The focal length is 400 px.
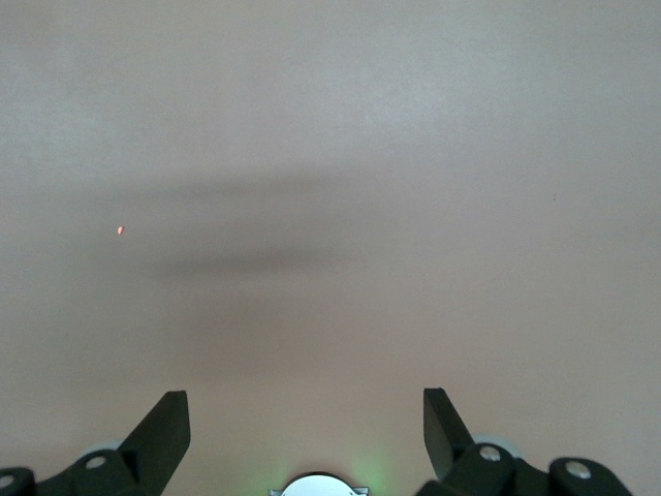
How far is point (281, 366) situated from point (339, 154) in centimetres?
35.8

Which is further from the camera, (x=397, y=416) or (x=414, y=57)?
(x=397, y=416)

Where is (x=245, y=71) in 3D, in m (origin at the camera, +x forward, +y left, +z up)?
(0.543, 0.120, 0.243)

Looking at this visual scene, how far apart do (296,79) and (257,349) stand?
0.422 meters

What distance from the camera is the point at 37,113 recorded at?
0.563 metres

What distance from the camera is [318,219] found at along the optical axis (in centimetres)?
59.8

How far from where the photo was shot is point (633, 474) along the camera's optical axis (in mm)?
716

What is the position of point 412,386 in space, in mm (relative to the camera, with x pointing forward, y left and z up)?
(675, -135, -232)

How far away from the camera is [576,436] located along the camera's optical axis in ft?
2.286

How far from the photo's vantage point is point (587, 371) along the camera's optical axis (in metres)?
0.660

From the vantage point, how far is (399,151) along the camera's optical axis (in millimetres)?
568

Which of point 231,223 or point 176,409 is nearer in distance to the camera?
point 176,409

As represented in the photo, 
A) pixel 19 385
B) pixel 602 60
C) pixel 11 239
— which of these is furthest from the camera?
pixel 19 385

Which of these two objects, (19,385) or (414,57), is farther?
(19,385)

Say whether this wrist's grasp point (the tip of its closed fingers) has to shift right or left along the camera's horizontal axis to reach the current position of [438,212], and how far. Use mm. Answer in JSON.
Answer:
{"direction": "right", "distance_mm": 167}

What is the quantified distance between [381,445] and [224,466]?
291 millimetres

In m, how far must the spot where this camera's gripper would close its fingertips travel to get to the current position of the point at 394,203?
0.456

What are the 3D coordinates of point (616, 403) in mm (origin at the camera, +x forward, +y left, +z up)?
(676, -484, -263)

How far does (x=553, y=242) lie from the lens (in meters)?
0.601

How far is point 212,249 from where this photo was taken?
614mm

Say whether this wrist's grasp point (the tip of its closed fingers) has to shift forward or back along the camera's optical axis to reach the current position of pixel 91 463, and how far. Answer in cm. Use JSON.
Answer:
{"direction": "back", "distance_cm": 6.2}

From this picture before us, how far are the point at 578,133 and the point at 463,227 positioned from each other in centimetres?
20.3

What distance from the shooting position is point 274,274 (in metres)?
0.624

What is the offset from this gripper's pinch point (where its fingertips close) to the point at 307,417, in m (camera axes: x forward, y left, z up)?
(0.533, 0.034, -0.234)

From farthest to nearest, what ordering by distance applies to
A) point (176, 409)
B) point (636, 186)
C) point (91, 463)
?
1. point (636, 186)
2. point (176, 409)
3. point (91, 463)

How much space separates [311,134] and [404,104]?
0.444ft

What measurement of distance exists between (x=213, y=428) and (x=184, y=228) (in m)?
0.363
